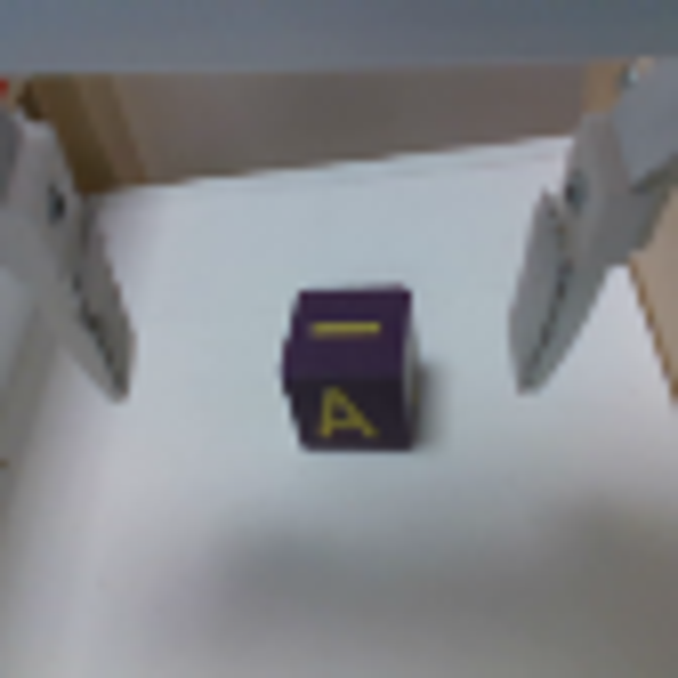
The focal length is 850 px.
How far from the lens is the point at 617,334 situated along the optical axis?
0.27m

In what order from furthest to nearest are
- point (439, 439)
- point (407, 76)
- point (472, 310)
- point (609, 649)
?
point (407, 76), point (472, 310), point (439, 439), point (609, 649)

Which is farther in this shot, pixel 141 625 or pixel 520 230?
pixel 520 230

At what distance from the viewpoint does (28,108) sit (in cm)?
34.1

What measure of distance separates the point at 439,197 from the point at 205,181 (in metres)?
0.10

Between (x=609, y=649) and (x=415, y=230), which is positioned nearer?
(x=609, y=649)

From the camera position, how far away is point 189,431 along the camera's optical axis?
272mm

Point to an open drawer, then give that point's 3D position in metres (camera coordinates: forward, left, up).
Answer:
[205,504], at (0.251, 0.042, -0.049)

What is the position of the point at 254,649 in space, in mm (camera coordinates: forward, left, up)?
(218, 24, -79)

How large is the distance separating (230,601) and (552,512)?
90 millimetres

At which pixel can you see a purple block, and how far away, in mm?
(351, 375), 229 mm

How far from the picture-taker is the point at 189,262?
1.090 ft

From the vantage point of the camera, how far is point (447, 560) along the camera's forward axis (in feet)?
0.74

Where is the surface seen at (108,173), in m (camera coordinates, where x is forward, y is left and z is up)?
(0.364, 0.102, 0.071)

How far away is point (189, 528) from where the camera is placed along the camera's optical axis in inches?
9.69

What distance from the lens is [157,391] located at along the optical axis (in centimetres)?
28.6

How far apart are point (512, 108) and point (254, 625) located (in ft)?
0.73

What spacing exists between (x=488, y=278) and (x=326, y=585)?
12.7cm

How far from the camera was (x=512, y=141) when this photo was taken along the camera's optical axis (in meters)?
0.35
